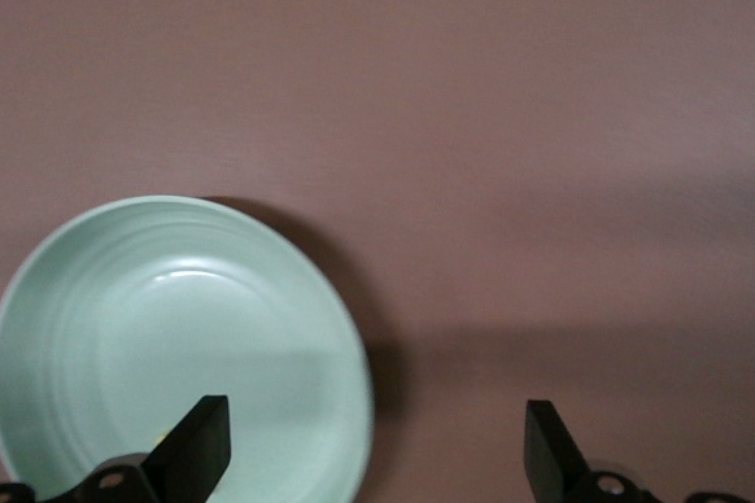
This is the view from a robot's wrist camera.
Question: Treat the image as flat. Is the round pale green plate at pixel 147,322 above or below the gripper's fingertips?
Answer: Above.

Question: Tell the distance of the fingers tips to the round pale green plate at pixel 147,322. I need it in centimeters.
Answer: 16.8 cm.

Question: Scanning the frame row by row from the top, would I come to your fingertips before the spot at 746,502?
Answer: Yes.

